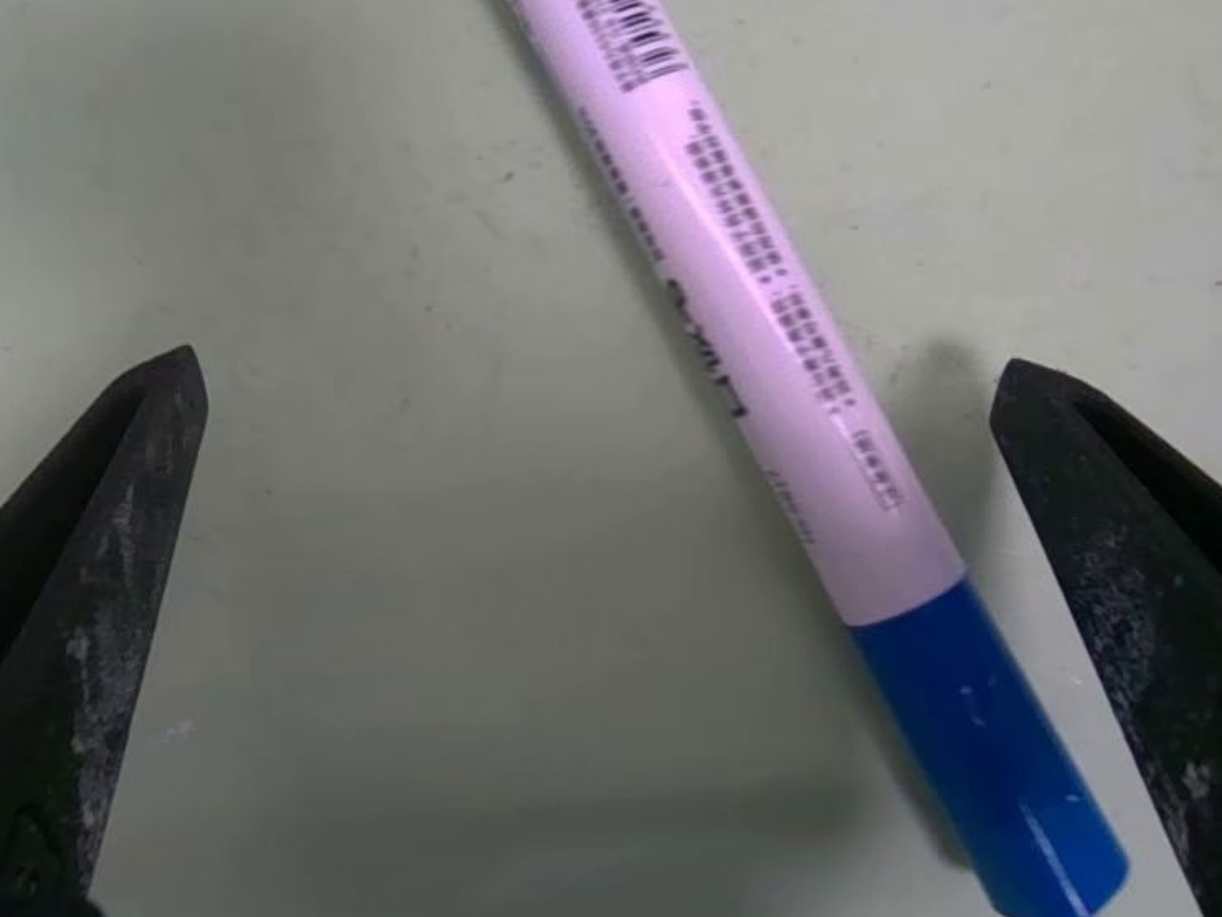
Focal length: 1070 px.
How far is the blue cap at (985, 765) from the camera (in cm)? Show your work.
Physical size ≈ 1.5 cm
Endpoints: (936, 792), (1053, 730)
Apparent size = √((1053 − 936)² + (792 − 730)²) = 132 px
Depth = focal length × physical size ÷ apparent size = 1070 × 1.5 ÷ 132 = 12.2 cm
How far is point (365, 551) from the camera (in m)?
0.140
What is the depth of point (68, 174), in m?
0.146
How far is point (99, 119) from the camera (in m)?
0.146
